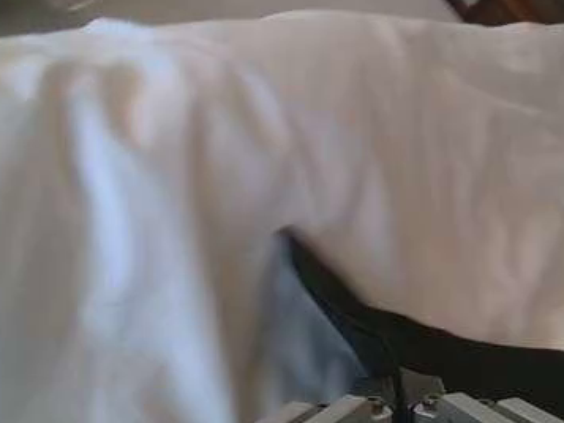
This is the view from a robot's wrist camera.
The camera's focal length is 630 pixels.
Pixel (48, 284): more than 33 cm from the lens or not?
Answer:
no
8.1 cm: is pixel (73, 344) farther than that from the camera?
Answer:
yes
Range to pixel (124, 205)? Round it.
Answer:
Looks like 21 cm.
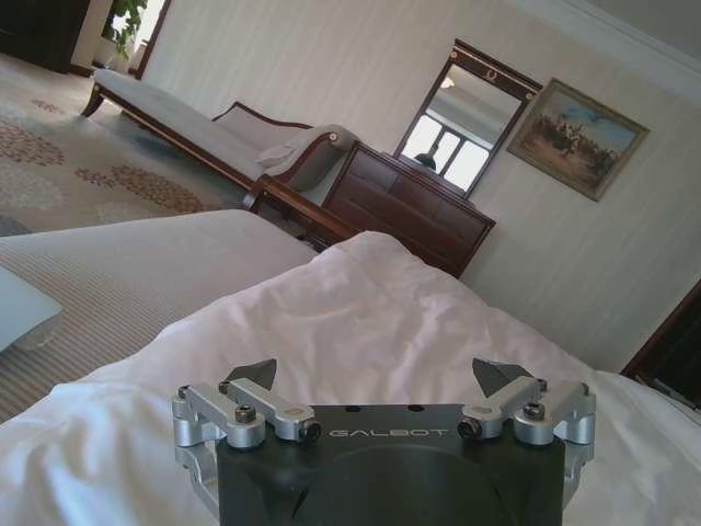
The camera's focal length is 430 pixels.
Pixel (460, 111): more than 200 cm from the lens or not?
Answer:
yes
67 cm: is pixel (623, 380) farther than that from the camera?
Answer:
yes
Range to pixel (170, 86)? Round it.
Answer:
Looks like 371 cm.
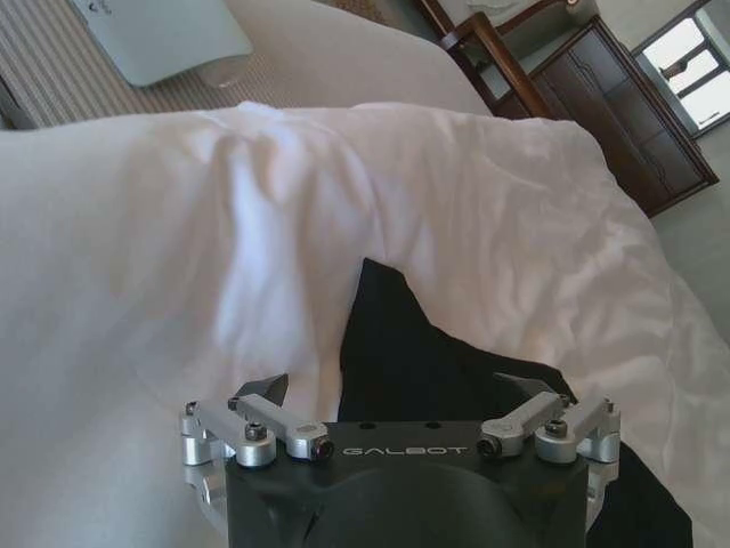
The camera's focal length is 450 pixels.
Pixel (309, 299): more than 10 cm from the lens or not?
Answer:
yes
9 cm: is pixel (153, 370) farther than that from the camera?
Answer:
yes
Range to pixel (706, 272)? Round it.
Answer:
Looks like 294 cm.
